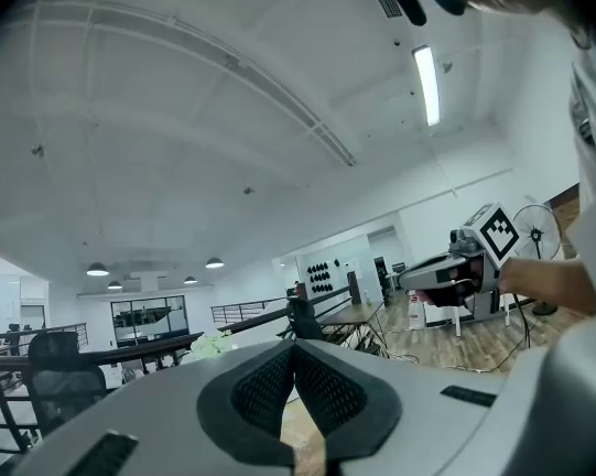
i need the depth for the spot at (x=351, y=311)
I'd estimate 2.186m.
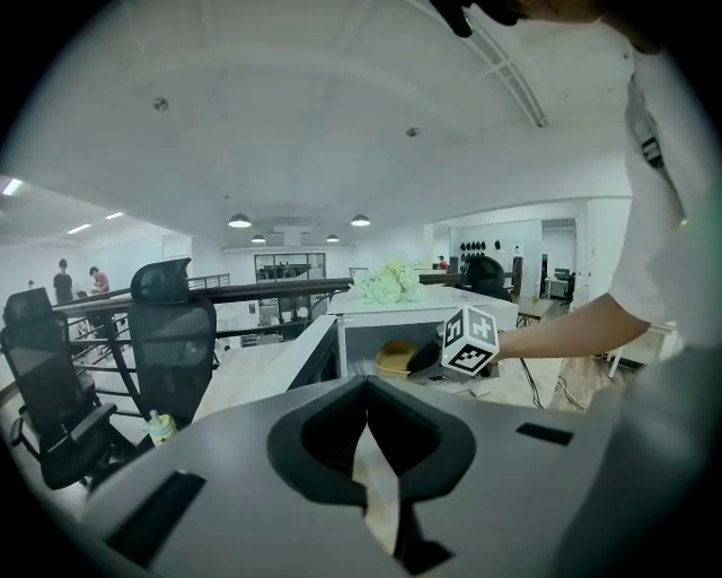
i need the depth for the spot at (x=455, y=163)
I'd estimate 2.797m.
